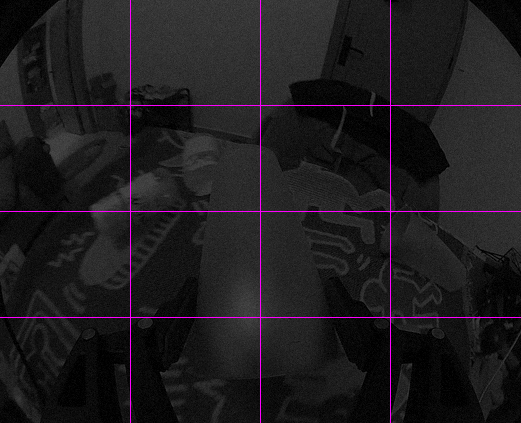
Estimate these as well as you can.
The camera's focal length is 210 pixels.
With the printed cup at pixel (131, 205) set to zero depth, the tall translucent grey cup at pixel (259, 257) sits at -15.2 cm.
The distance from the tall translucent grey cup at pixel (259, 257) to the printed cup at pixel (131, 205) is 23.3 cm.
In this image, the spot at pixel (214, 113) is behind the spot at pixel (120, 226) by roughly 145.9 cm.
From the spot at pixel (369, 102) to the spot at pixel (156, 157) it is 56.0 cm.
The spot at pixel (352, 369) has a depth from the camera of 18.7 cm.
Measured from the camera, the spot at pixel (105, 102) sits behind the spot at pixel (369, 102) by 118.9 cm.
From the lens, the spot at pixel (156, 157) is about 39.4 cm away.
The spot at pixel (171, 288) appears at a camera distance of 23.6 cm.
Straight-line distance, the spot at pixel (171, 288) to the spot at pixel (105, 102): 254.5 cm.
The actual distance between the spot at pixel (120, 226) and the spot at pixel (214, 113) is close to 172.4 cm.
